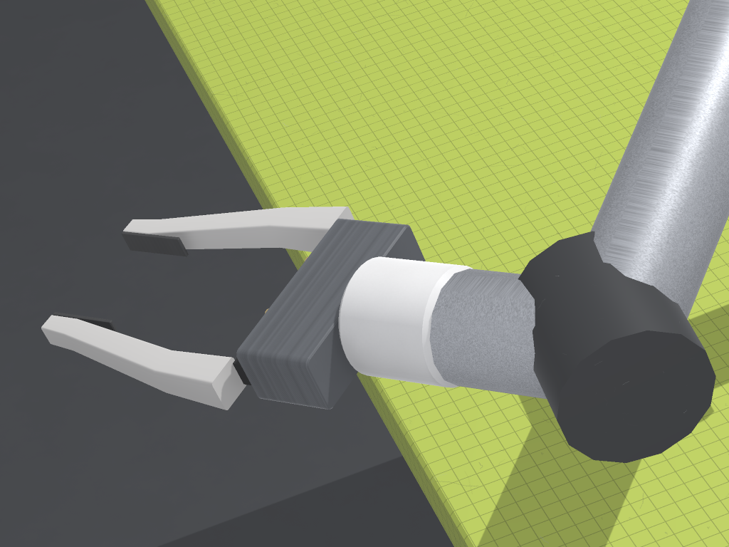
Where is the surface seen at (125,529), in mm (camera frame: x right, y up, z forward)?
(-229, -245, 1977)

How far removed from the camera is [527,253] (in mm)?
1129

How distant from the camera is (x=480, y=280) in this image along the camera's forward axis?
0.844 metres

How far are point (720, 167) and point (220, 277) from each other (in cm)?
147.8

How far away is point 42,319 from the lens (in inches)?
89.55

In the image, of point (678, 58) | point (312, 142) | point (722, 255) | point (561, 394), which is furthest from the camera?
point (312, 142)

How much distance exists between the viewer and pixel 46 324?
96.6 cm

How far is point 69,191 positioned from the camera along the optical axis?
2.473 meters

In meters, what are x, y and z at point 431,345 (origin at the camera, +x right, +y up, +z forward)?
(0.027, -0.029, 0.844)

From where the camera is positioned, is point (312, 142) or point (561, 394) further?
point (312, 142)

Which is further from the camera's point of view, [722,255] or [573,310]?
[722,255]

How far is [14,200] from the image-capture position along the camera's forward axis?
247.9cm

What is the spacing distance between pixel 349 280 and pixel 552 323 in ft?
0.394

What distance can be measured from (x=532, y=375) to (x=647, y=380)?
51mm

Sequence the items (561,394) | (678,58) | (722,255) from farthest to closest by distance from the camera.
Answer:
(722,255) → (678,58) → (561,394)

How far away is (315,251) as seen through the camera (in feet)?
3.008

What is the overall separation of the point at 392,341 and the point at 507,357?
0.055 metres

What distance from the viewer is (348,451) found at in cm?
200.8

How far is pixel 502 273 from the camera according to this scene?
849mm

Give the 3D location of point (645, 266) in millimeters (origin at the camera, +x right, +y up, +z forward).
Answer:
(110, 3, 809)

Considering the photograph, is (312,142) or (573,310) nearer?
(573,310)

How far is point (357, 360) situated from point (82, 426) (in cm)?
127.8

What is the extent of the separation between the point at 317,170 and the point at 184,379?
0.358m
